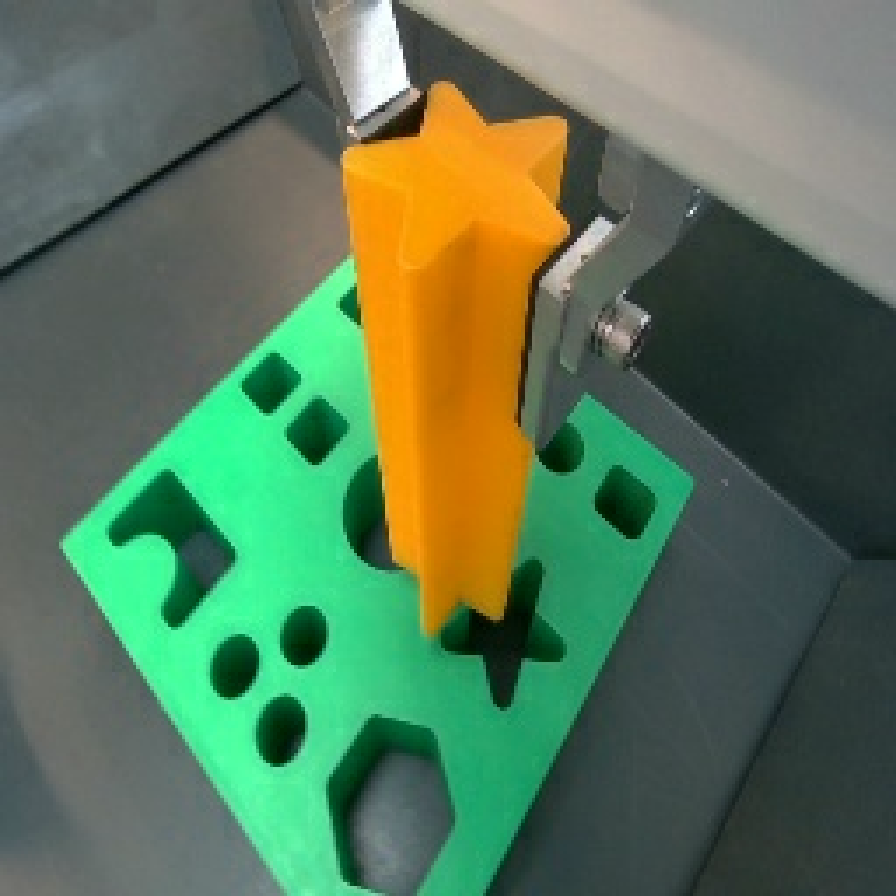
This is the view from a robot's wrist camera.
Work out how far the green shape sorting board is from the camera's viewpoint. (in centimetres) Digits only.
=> 26.3
